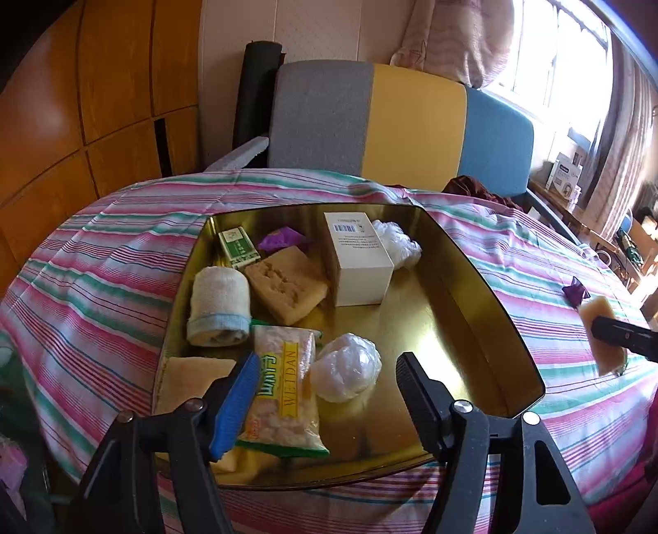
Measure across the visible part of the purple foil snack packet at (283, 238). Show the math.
Actual size ~ 4.9 cm
Edge pixels: (259, 242), (305, 236)
Size in pixels = sqrt((305 - 259)**2 + (242 - 236)**2) = 46 px
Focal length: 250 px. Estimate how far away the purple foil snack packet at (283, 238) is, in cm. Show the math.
Depth = focal length * actual size / size in pixels = 250 * 4.9 / 46 = 26.6 cm
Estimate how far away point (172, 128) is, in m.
0.81
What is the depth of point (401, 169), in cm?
86.3
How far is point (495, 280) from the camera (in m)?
0.29
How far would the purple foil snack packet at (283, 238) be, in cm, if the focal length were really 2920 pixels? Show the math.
Depth = focal length * actual size / size in pixels = 2920 * 4.9 / 46 = 311.0 cm
